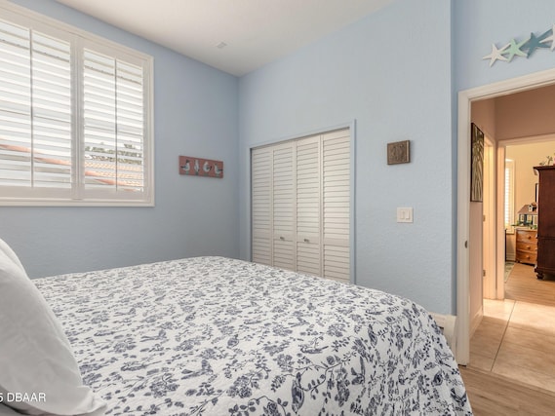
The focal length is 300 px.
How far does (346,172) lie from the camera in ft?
9.01

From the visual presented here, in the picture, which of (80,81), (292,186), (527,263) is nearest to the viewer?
(80,81)

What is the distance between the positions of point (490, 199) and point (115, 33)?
4247mm

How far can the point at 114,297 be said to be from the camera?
53.1 inches

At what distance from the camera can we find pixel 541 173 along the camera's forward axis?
4.48 m

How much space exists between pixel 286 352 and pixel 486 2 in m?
2.60

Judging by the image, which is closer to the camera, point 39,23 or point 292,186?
point 39,23

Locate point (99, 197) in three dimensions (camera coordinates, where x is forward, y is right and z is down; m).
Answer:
(2.58, -1.51, -0.09)

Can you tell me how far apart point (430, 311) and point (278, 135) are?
2.18m

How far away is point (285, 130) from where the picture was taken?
320cm

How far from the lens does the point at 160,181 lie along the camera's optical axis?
9.75ft

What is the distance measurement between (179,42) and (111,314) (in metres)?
2.69

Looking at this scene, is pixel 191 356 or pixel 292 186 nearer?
pixel 191 356

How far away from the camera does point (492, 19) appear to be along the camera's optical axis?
204cm

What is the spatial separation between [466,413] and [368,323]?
0.72 m

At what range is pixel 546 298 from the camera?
3632 mm

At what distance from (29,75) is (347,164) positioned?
2.57m

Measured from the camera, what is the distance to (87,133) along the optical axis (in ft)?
8.23

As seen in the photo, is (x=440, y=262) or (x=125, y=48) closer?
(x=440, y=262)

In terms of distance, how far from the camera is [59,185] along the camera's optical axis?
93.8 inches

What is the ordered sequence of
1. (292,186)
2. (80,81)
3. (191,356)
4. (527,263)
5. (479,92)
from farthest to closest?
(527,263), (292,186), (80,81), (479,92), (191,356)

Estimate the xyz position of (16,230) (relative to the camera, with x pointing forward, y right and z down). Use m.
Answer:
(2.20, -1.89, 0.16)

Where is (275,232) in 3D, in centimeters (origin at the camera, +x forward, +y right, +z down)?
(338, -2, 27)
